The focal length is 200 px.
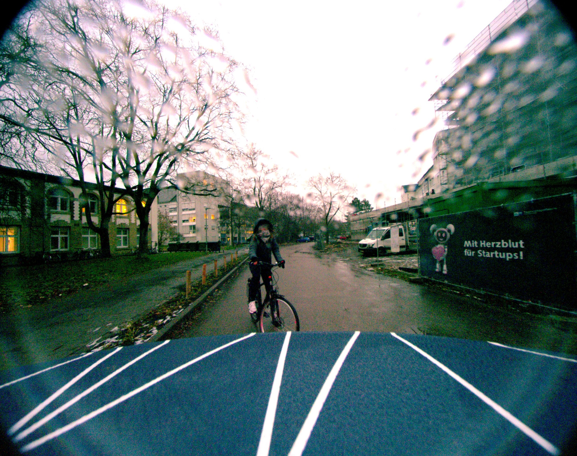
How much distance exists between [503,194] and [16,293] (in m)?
14.6

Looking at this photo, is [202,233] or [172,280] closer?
[172,280]

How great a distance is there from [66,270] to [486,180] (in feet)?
115

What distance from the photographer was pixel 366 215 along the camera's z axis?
39.9 m

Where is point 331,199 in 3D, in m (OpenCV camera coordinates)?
(6.02, -4.49, 29.27)

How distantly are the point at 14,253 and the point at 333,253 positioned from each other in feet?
87.2

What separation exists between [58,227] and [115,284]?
18.6 meters

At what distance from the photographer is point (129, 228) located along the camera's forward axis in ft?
78.4

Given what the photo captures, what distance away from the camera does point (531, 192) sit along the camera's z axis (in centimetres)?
525

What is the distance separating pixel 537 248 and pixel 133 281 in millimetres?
11366

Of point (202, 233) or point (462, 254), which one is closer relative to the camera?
point (462, 254)

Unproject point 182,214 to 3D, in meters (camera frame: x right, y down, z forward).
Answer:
(-29.08, -4.22, 54.87)

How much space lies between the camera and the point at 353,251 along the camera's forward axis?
20694 millimetres

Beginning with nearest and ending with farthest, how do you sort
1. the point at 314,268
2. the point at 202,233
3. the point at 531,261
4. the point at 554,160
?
the point at 531,261 → the point at 314,268 → the point at 554,160 → the point at 202,233

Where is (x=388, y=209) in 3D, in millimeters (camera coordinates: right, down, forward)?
(15996, -3395, 32823)

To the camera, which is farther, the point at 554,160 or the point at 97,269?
the point at 554,160

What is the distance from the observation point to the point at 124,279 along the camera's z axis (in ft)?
27.1

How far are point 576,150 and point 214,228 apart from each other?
60258 millimetres

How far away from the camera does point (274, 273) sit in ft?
10.3

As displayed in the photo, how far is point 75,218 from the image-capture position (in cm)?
1954

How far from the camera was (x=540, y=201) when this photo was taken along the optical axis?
17.1 feet

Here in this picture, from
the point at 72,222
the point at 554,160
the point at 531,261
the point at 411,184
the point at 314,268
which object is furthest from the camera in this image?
the point at 411,184

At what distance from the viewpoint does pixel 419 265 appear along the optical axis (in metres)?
6.31
